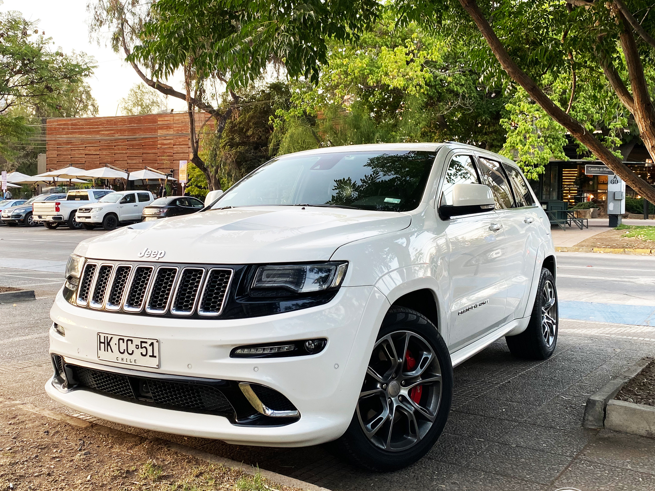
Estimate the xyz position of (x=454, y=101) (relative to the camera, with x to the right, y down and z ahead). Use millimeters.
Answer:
(4998, -5682, 26909)

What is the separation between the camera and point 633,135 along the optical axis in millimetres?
30869

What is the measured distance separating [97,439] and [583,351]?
4.51 metres

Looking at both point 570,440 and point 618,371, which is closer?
point 570,440

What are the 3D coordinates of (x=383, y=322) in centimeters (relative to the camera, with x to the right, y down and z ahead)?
(28, 38, 344)

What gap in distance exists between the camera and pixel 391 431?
3536 millimetres

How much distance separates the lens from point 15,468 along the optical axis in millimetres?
3506

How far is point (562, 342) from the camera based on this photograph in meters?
6.96

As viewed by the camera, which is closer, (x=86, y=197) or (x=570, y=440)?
(x=570, y=440)

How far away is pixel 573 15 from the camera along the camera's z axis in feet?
19.1

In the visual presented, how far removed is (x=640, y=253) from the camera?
17382 millimetres

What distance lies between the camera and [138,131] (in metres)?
43.7

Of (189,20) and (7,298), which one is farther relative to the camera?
(7,298)

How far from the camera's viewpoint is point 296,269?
10.5 ft

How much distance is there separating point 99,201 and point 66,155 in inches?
739

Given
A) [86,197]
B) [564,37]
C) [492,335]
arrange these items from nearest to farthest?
[492,335] < [564,37] < [86,197]

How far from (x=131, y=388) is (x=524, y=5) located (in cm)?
502

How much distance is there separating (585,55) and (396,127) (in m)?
20.0

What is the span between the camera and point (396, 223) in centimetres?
378

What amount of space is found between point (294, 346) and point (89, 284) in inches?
50.0

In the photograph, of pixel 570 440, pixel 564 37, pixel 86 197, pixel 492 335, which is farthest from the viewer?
pixel 86 197

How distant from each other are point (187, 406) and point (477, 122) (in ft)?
87.1

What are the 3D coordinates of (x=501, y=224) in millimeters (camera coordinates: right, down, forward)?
(1294, -157, 5135)
